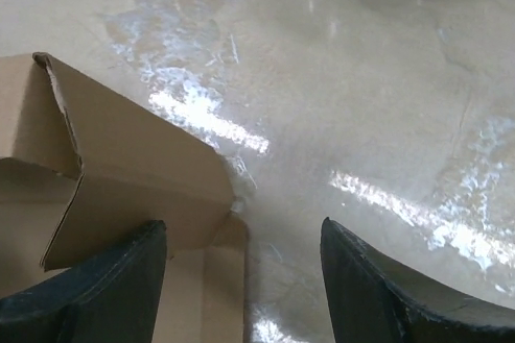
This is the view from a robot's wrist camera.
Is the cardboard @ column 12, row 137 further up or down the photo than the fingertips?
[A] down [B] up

B

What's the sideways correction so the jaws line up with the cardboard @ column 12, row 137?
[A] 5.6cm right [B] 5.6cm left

B

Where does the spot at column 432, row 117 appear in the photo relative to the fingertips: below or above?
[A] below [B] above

B

